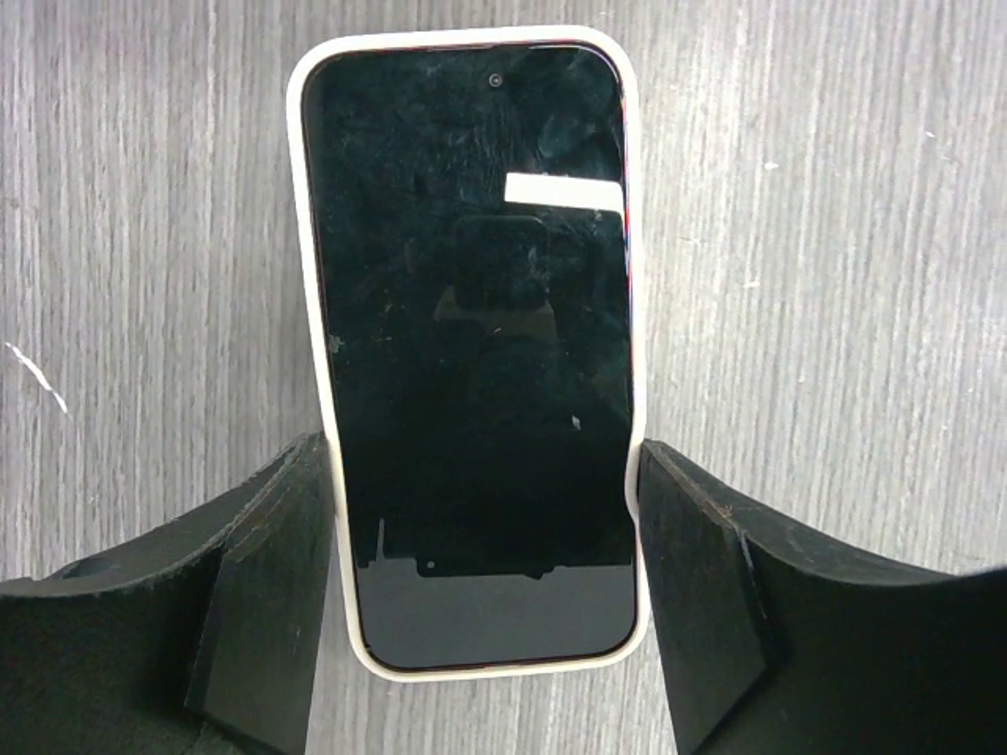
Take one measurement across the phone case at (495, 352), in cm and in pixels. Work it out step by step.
Real size ≈ 7.2 cm
Edge pixels: (315, 362), (642, 345)
Apparent size = √((642 − 315)² + (362 − 345)²) = 327 px
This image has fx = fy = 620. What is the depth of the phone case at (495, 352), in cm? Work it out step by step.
Distance from the camera = focal length × real size / apparent size = 620 × 7.2 / 327 = 13.7 cm
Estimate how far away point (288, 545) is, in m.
0.105
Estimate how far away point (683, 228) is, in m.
0.178
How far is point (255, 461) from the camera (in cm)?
17.4
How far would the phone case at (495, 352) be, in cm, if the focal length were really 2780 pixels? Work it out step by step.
Distance from the camera = focal length × real size / apparent size = 2780 × 7.2 / 327 = 61.2 cm
